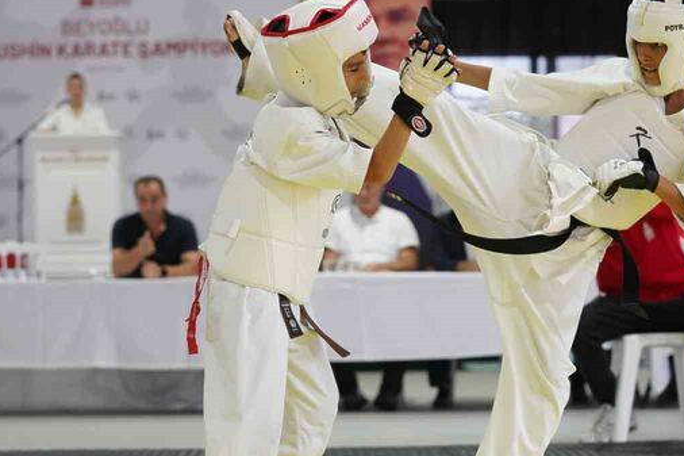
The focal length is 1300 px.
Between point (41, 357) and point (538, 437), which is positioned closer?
point (538, 437)

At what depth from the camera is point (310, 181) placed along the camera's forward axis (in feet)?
8.70

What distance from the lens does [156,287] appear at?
21.2ft

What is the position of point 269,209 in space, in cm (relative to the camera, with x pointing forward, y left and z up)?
(274, 15, 4)

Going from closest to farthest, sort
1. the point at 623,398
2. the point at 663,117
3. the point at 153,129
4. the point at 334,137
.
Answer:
the point at 334,137 < the point at 663,117 < the point at 623,398 < the point at 153,129

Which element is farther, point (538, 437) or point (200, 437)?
point (200, 437)

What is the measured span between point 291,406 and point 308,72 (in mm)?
775

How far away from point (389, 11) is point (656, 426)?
4.41 meters

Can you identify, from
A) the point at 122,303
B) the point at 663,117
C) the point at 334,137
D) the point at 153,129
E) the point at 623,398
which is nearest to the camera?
the point at 334,137

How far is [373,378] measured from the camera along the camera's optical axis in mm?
9923

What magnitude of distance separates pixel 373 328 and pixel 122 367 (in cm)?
127

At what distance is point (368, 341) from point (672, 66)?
3.49m

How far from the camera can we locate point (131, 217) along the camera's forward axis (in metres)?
7.03

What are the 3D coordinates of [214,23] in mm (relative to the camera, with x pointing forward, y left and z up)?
(9608, 947, 1513)

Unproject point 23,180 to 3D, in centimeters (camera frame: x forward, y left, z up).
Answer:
(953, 234, 35)

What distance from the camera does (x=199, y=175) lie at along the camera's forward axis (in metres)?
9.52

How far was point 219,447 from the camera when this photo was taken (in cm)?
262

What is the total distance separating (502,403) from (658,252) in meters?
2.57

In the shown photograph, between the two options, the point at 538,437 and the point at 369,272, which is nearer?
the point at 538,437

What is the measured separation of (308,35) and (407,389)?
615 cm

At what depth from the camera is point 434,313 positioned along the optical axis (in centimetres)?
649

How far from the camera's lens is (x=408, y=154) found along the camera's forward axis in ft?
9.87

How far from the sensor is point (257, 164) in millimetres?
2755
